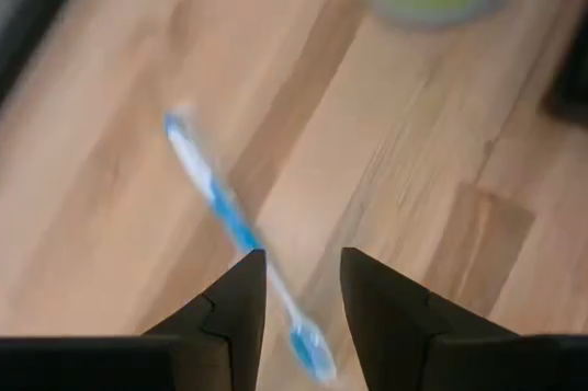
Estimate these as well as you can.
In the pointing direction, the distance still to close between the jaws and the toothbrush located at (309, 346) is 53mm.
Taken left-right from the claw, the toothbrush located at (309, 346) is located 8mm right.
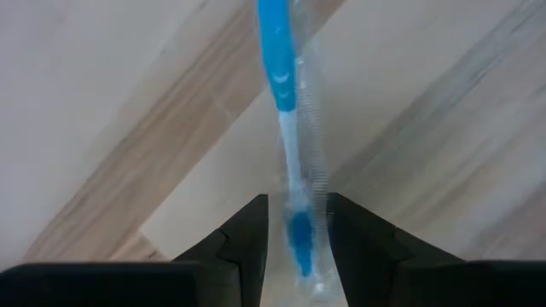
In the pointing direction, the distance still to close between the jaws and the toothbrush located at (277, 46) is 15mm.
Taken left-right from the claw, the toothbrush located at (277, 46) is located 9mm left.
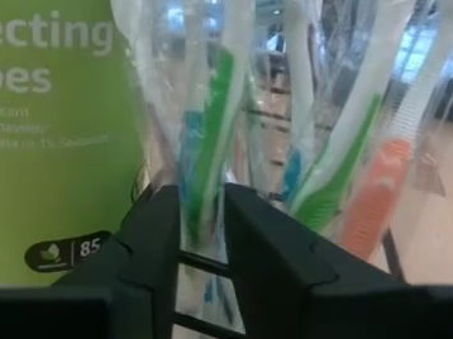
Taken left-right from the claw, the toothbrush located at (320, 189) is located 26mm right.
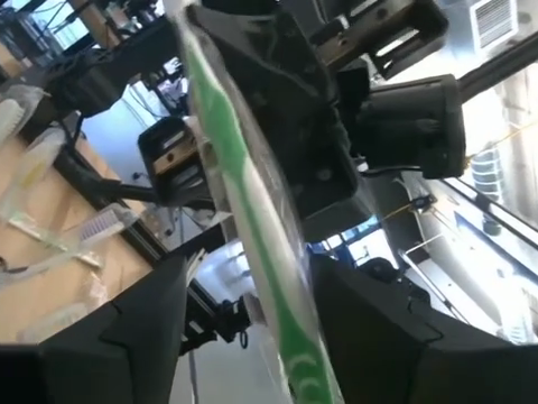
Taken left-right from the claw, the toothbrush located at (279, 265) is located 6mm right.
